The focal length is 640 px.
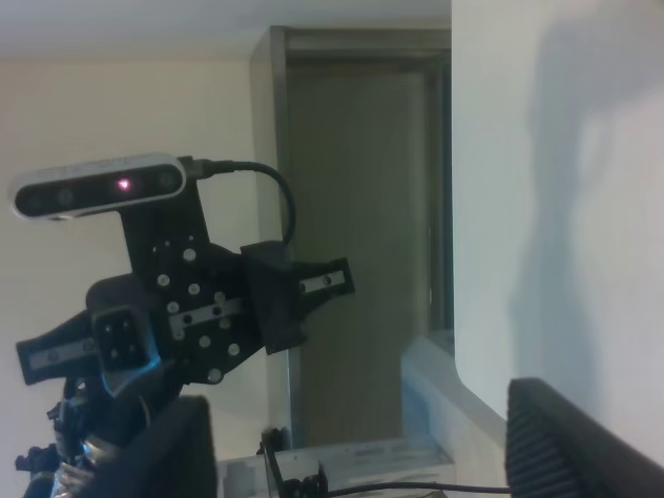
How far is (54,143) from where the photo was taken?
134.4cm

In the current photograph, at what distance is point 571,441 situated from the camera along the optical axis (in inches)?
3.59

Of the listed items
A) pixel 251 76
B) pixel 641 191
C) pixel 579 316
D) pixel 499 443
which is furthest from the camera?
pixel 251 76

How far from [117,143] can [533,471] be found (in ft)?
4.578

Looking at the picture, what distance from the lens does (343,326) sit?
65.81 inches

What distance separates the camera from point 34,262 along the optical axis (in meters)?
1.310

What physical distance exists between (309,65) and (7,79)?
63.5 centimetres

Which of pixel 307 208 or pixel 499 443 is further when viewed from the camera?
pixel 307 208

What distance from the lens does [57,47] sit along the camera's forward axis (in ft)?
3.946

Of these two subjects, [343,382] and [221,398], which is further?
[343,382]

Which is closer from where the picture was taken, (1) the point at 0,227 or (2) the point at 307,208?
(1) the point at 0,227

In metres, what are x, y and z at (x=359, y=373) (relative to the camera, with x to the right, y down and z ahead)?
(0.074, 0.333, 1.707)

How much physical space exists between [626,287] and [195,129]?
1.116 metres

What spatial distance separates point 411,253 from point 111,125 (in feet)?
2.638

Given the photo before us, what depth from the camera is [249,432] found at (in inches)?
60.29

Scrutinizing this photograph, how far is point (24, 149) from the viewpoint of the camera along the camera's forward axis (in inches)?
52.32

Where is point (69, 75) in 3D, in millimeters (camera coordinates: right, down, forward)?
(-541, -359, 1334)

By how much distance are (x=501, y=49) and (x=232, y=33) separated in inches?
27.14

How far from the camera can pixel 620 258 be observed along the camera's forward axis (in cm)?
50.0

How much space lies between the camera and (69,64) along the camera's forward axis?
133.2cm

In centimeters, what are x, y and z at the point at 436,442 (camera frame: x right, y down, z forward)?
(21.6, 40.1, 132.6)

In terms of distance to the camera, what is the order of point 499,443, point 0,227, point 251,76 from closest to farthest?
point 499,443
point 0,227
point 251,76

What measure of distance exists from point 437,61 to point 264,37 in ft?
1.459
